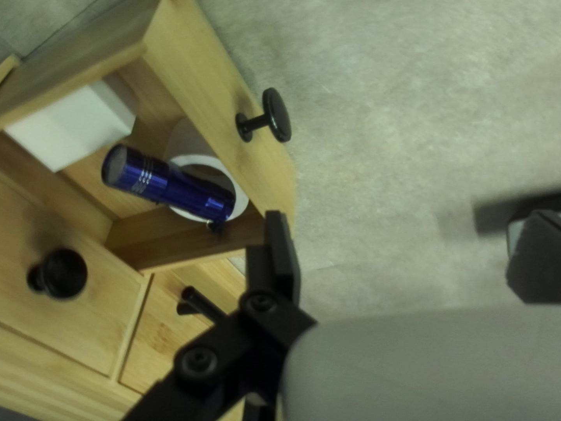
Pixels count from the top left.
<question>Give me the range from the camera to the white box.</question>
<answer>23.5 centimeters or so.</answer>
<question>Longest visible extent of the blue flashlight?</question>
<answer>Probably 8.6 centimeters.</answer>
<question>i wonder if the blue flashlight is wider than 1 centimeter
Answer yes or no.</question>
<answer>Yes.</answer>
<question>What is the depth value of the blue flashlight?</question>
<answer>I'd say 24.2 centimeters.</answer>
